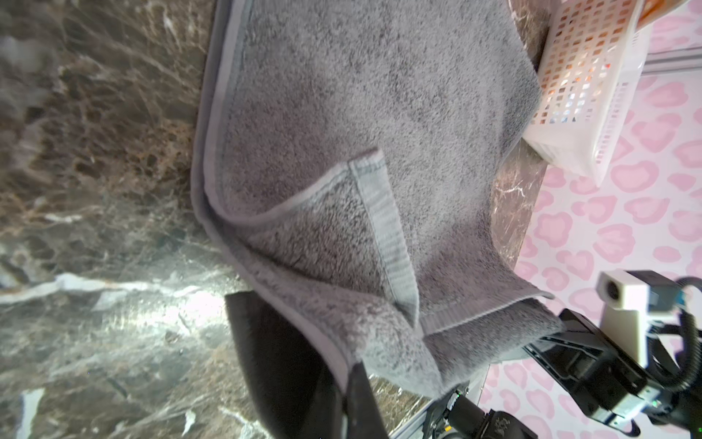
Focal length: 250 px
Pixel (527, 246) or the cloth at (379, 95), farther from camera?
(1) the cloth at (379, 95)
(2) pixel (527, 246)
2
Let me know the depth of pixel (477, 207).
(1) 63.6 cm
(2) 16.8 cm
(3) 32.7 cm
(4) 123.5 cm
3
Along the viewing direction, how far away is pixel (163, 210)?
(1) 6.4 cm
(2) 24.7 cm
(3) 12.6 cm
3
